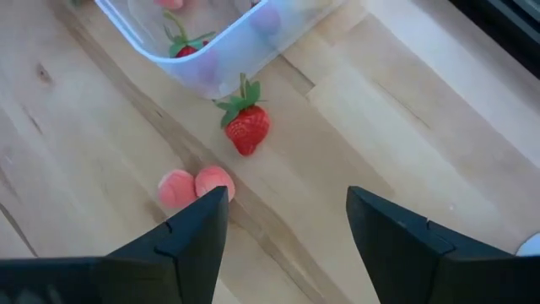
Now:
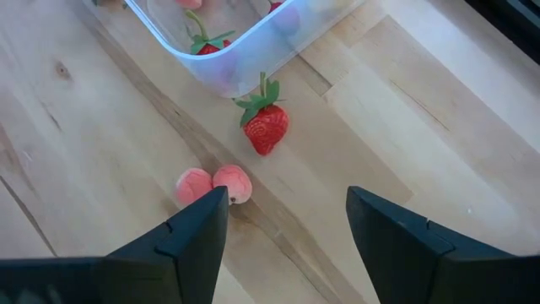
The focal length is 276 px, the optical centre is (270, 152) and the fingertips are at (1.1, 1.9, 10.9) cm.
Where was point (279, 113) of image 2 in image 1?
[260, 114]
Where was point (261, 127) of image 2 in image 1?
[242, 128]
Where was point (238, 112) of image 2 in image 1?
[219, 113]
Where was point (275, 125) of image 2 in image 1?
[256, 126]
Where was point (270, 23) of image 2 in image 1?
[248, 23]
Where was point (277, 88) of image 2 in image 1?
[257, 89]
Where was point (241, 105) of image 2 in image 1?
[222, 107]
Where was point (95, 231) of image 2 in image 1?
[79, 235]
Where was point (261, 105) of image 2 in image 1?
[242, 107]
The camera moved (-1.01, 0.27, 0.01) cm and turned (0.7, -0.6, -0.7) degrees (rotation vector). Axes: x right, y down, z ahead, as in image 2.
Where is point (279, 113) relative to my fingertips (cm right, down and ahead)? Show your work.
Same point in image 1: (260, 114)
Lens distortion: small
With the camera's turn undone = (260, 114) rotated by (-0.7, 0.6, 0.7) degrees = (263, 117)
Parallax in x = 263 - 279 = -16 px
Pixels from centre = 263 - 270 = -7 px
Depth = (focal length * move right - pixels from centre * move ahead) / parallax = (276 * (-1.01) - (-7) * 0.01) / (-16) = (-278.76 - (-0.07)) / (-16) = -278.69 / (-16) = 17.4 cm
Right of the camera = (x - centre x) * depth / focal length = (279 - 270) * 17.4 / 276 = 0.6 cm
Down from the camera = (y - centre y) * depth / focal length = (113 - 152) * 17.4 / 276 = -2.5 cm
From the fingertips = (right, down, depth) - fingertips = (0.6, -2.5, 17.4) - (1.1, 1.9, 10.9) = (-0.5, -4.4, 6.5) cm
Is that point where the fingertips would close? no
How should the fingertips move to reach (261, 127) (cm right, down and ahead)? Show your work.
Same point in image 1: (242, 128)
Lens distortion: small
With the camera's turn undone = (242, 128) rotated by (-0.7, 0.6, 0.7) degrees = (245, 131)
Parallax in x = 245 - 261 = -16 px
Pixels from centre = 245 - 270 = -25 px
Depth = (focal length * move right - pixels from centre * move ahead) / parallax = (276 * (-1.01) - (-25) * 0.01) / (-16) = (-278.76 - (-0.25)) / (-16) = -278.51 / (-16) = 17.4 cm
Right of the camera = (x - centre x) * depth / focal length = (261 - 270) * 17.4 / 276 = -0.6 cm
Down from the camera = (y - centre y) * depth / focal length = (127 - 152) * 17.4 / 276 = -1.6 cm
From the fingertips = (right, down, depth) - fingertips = (-0.6, -1.6, 17.4) - (1.1, 1.9, 10.9) = (-1.7, -3.5, 6.5) cm
Is that point where the fingertips would close? no
